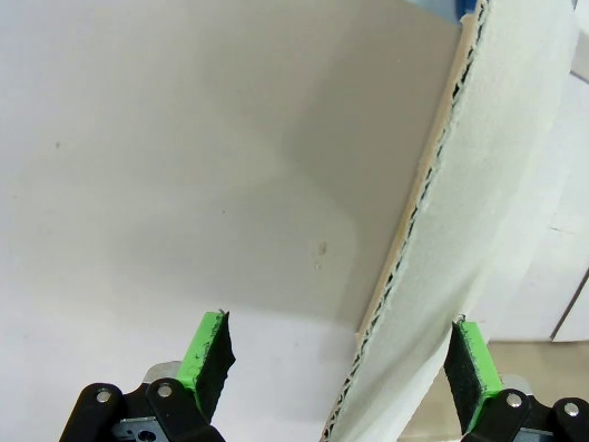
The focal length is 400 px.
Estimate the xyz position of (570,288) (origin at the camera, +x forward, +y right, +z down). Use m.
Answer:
(0.328, 0.270, 0.066)

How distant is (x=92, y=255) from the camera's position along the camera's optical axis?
26.5 cm

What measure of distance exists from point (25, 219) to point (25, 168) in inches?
1.55

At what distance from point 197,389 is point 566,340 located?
1.388ft

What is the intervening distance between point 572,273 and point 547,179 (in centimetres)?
12.3

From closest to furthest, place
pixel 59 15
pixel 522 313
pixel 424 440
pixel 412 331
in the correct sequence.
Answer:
pixel 412 331 < pixel 59 15 < pixel 424 440 < pixel 522 313

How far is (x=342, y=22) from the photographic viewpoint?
0.215 metres

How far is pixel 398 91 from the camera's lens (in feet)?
0.776

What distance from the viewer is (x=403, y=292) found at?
10.9 centimetres

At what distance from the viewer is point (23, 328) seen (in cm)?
28.8

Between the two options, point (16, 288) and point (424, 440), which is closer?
point (424, 440)

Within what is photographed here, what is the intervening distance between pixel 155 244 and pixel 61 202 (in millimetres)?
73

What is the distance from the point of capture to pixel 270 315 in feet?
0.990

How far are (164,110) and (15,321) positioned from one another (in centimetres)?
23.0

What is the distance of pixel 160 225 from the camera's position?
0.853ft

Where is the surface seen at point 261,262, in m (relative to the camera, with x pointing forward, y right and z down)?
(0.280, -0.023, 0.029)

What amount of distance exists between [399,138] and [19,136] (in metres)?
0.251

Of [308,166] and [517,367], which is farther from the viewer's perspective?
[517,367]

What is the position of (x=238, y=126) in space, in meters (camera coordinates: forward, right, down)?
(0.237, -0.034, -0.057)

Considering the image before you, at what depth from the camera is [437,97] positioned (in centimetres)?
24.0

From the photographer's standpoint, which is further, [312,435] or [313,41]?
[312,435]

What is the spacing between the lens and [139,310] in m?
0.288

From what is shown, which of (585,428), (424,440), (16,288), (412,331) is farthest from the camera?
(16,288)
